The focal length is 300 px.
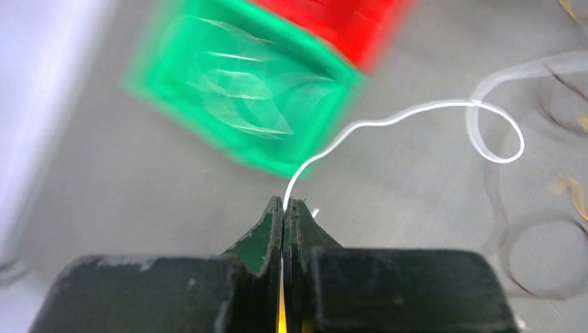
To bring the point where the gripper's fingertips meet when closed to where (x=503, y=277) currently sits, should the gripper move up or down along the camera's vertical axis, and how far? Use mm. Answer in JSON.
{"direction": "down", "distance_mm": 91}

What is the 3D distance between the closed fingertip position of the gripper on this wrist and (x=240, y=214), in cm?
22.1

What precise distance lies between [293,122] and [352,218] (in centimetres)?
12.4

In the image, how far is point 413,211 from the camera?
12.26 inches

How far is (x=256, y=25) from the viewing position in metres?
0.27

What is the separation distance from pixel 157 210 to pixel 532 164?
421 millimetres

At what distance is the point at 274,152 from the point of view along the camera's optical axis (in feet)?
1.01

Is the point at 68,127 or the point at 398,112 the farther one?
the point at 68,127

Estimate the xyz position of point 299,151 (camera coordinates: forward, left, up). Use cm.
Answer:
(29.7, -0.5, 1.5)

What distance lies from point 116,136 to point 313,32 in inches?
11.80

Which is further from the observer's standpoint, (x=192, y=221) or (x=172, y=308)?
(x=192, y=221)

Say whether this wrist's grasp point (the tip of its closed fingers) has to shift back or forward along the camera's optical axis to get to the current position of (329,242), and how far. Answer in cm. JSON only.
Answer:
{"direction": "back", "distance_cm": 6.0}

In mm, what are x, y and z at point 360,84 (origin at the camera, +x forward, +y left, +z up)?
(318, -70, 88)

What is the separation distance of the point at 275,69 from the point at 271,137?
0.08 metres

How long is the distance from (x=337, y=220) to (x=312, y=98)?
0.448 feet

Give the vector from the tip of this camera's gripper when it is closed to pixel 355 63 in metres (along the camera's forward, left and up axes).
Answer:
(0.132, -0.061, 0.116)

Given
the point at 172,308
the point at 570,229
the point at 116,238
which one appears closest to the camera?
the point at 172,308

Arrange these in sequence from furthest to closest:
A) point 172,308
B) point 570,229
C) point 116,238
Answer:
point 116,238, point 570,229, point 172,308

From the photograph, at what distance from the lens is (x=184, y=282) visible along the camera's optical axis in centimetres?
3.2

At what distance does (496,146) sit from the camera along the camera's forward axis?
290mm

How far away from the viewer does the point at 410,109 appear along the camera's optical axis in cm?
30.7

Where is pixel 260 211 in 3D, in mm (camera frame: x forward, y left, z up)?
(352, 39, -53)

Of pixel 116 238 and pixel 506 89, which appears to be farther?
pixel 116 238

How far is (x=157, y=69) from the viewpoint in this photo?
29.4cm

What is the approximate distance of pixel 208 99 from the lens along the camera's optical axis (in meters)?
0.34

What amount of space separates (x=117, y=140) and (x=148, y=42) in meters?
0.13

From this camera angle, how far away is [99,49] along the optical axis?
0.40 meters
